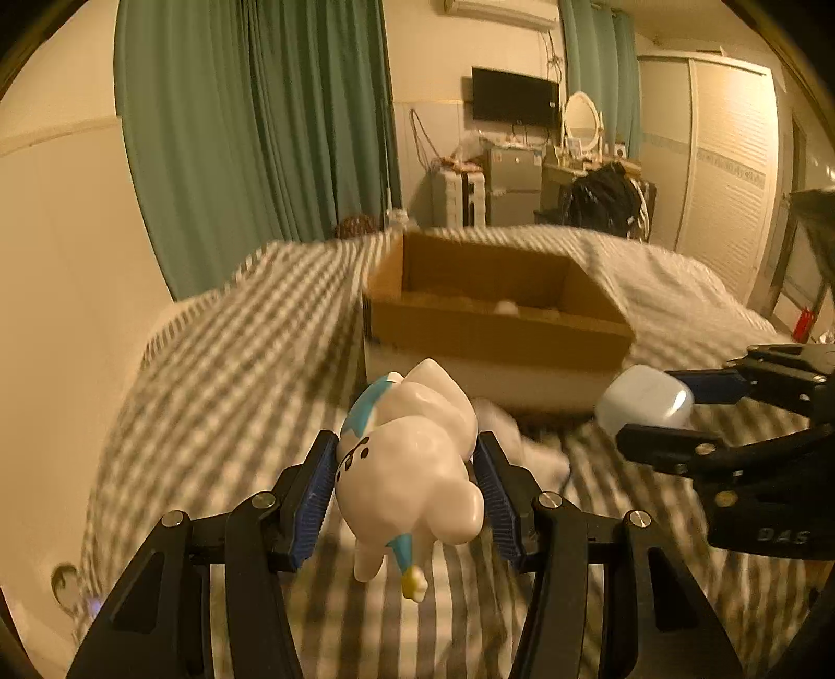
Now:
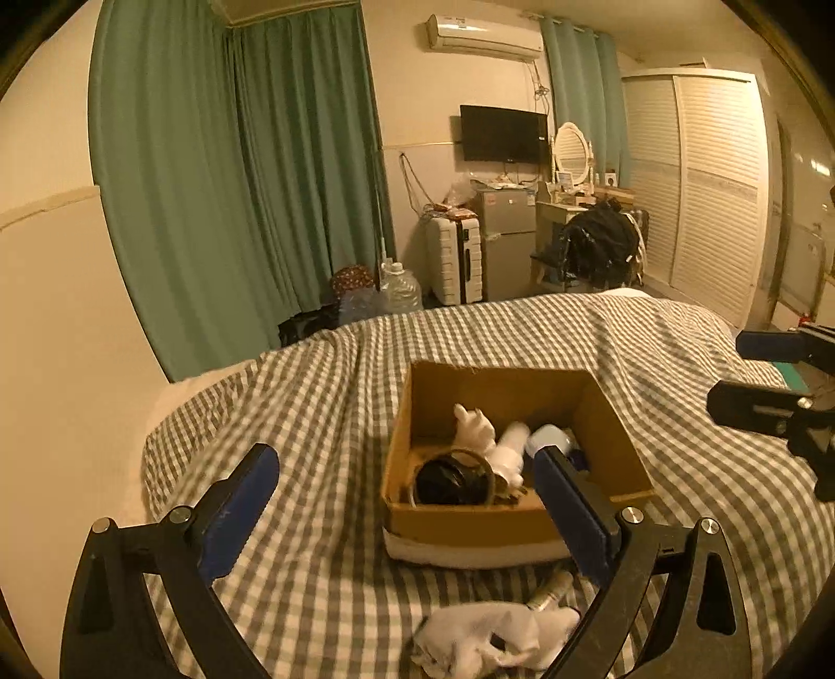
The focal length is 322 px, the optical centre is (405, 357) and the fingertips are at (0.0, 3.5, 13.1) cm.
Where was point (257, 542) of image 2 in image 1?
[240, 368]
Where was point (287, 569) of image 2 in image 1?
[265, 387]
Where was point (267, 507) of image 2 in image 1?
[257, 342]
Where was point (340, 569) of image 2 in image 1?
[315, 393]
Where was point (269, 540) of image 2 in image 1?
[251, 367]
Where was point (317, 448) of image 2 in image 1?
[310, 309]
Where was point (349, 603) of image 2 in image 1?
[318, 420]
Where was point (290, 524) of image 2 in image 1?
[275, 360]
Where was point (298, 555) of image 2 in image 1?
[277, 377]
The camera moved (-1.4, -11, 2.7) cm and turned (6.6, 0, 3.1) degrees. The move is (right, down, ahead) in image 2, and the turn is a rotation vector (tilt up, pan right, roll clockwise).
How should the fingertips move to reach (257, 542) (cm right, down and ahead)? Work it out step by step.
In image 1: (240, 368)
Lens distortion: too large to triangulate
Estimated depth ≈ 21.3 cm
Right of the camera ≈ -12.2 cm
Down from the camera ≈ 15.4 cm
From the fingertips = (right, down, depth) - fingertips = (-12.2, 15.4, 21.3) - (0.0, 3.5, 13.1) = (-12.2, 11.9, 8.2) cm
Between the fingers? no
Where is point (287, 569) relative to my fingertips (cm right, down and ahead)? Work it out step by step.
In image 1: (265, 387)
Lens distortion: too large to triangulate
Estimated depth ≈ 19.7 cm
Right of the camera ≈ -9.1 cm
Down from the camera ≈ 16.5 cm
From the fingertips = (right, down, depth) - fingertips = (-9.1, 16.5, 19.7) - (0.0, 3.5, 13.1) = (-9.1, 13.0, 6.6) cm
Between the fingers? no
